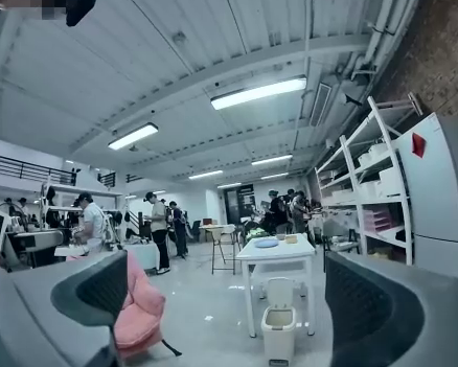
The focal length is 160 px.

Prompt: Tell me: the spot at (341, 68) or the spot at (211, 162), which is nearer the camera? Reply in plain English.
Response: In the comparison between the spot at (341, 68) and the spot at (211, 162), the closer to the camera is the spot at (341, 68).

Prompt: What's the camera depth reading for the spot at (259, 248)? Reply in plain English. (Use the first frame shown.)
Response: The estimated depth of the spot at (259, 248) from the camera is 1.42 m.

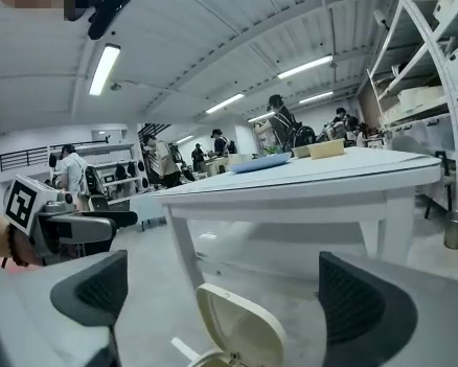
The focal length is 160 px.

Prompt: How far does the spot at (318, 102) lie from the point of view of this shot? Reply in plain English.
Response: The spot at (318, 102) lies at roughly 4.49 m from the camera.

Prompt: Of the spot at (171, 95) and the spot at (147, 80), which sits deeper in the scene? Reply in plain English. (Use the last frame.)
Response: As for the spot at (171, 95) and the spot at (147, 80), the farther away is the spot at (171, 95).

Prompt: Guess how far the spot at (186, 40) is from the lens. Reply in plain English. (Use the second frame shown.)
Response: The spot at (186, 40) lies at roughly 1.93 m from the camera.

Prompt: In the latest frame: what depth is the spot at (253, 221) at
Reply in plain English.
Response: As far as I can tell, the spot at (253, 221) is 0.28 m from the camera.

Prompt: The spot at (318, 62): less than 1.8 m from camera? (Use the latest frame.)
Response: No.

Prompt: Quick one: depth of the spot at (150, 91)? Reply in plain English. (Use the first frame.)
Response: The distance from the camera to the spot at (150, 91) is 1.94 m.

